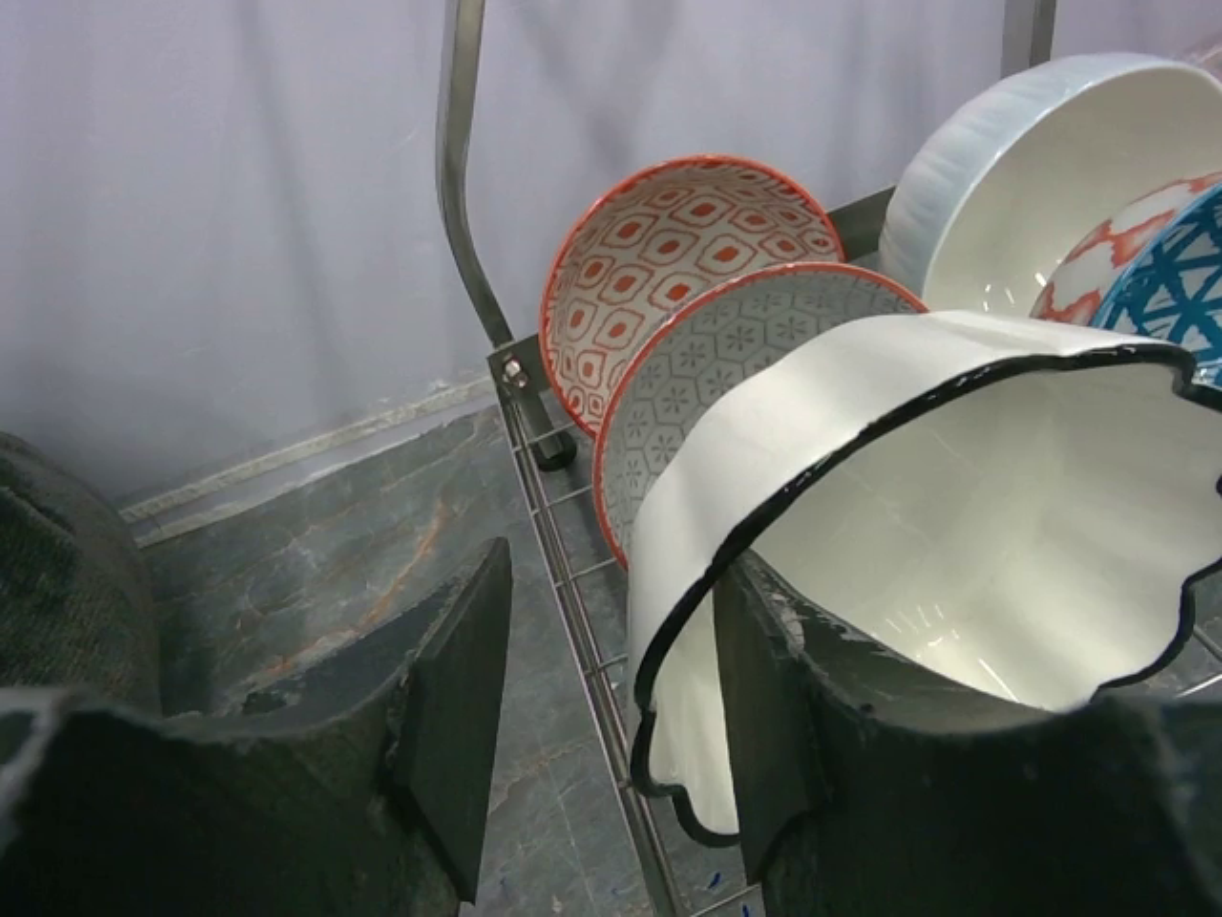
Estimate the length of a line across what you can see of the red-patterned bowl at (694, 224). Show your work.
Actual span ≈ 10.6 cm
Edges: (542, 354), (790, 179)
Span in pixels = √((790 − 542)² + (354 − 179)²) = 304 px
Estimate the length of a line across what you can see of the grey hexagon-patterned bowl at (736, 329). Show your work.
Actual span ≈ 9.5 cm
Edges: (594, 486), (853, 266)
Span in pixels = √((853 − 594)² + (486 − 266)²) = 340 px
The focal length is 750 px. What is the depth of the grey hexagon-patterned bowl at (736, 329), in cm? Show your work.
Distance = focal length × actual span / span in pixels = 750 × 9.5 / 340 = 21.0 cm
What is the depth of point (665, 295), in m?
0.32
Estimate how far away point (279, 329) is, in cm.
37.3
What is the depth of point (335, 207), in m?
0.34
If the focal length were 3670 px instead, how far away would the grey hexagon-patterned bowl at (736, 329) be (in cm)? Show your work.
Distance = focal length × actual span / span in pixels = 3670 × 9.5 / 340 = 102.5 cm
